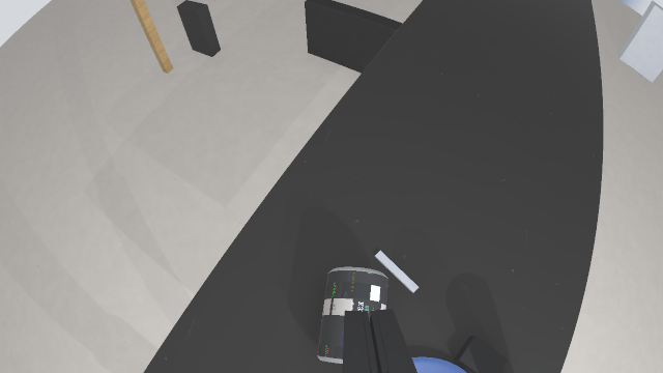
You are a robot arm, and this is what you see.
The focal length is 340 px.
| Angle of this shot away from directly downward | 28° |
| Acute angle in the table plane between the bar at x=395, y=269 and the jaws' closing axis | 48° |
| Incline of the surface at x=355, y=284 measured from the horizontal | 5° |
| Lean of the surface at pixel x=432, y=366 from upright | 65° |
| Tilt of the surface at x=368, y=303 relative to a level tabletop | 20° |
